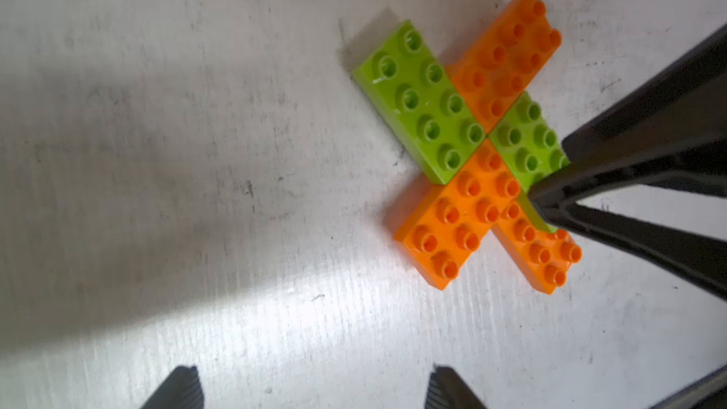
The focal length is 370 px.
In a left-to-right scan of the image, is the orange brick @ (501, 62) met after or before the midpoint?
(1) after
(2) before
(1)

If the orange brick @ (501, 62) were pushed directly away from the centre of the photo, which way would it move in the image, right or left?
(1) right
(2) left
(1)

